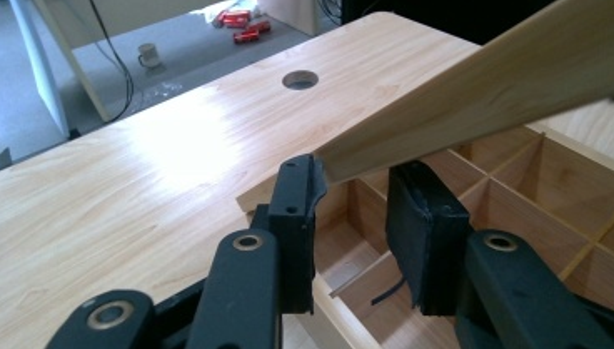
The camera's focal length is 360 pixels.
Order the lid at (501, 91) and pixel (102, 256) by distance to the camera: which is closest?
The lid at (501, 91)
Can you see whether pixel (40, 5) or pixel (488, 111) is farther from the camera?
Pixel (40, 5)
So how far away from us is pixel (586, 50) in this picture?
4.6 cm
